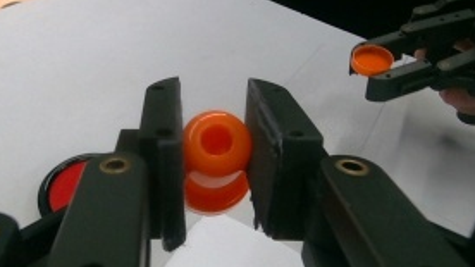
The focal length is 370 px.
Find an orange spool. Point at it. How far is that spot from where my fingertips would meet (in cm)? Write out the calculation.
Where the fingertips would meet: pixel (204, 130), depth ≈ 10.8 cm
Orange spool: pixel (215, 136), depth ≈ 10.2 cm
Ahead = object depth − fingertip depth = 10.2 − 10.8 = -0.6 cm
Right of the fingertips ≈ 0.3 cm
Down from the fingertips ≈ 0.2 cm
Distance = √(ahead² + right² + down²) = √((-0.6)² + 0.3² + 0.2²) = 0.7 cm
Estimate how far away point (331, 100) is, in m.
0.373
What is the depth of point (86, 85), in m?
0.334
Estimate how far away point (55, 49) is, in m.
0.364
